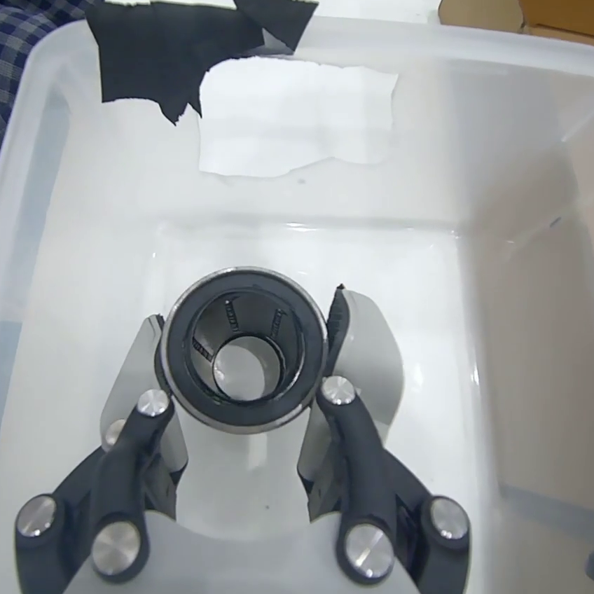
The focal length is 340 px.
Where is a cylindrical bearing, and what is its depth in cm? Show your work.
Location: (179, 357)
Edge pixels: (243, 267), (243, 433)
Span in the image = 433 − 267 = 166 px
Physical span ≈ 5.2 cm
Distance = focal length × physical span ÷ span in the image = 340 × 5.2 ÷ 166 = 10.7 cm
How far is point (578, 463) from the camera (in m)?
0.108
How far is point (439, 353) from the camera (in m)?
0.169
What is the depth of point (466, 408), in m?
0.162
